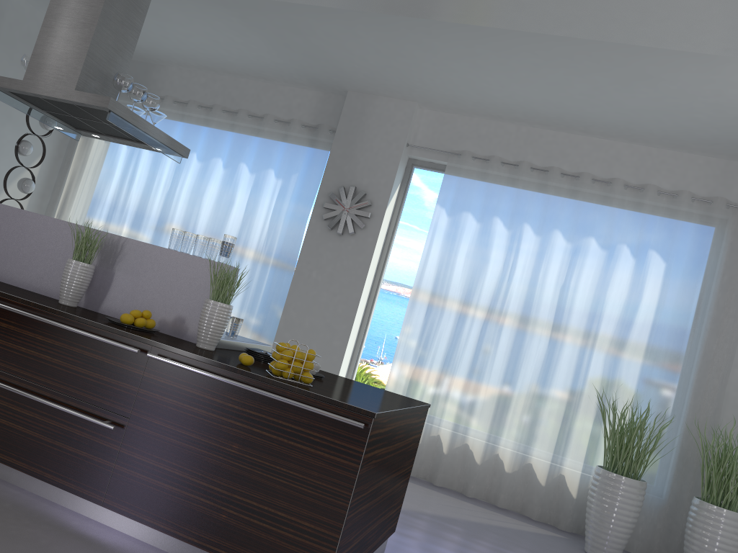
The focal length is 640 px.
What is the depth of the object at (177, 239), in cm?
356.9
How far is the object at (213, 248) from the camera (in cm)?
349.7
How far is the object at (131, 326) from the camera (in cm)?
324.9
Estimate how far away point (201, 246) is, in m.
3.486
